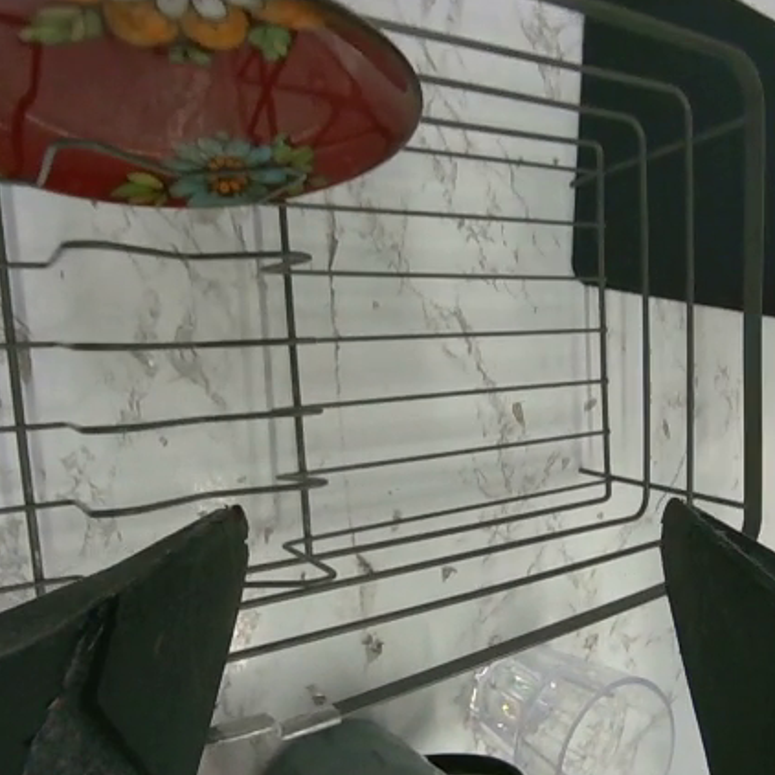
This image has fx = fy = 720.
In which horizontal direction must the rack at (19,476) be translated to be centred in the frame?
right
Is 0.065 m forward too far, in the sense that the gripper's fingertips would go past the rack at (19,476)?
No
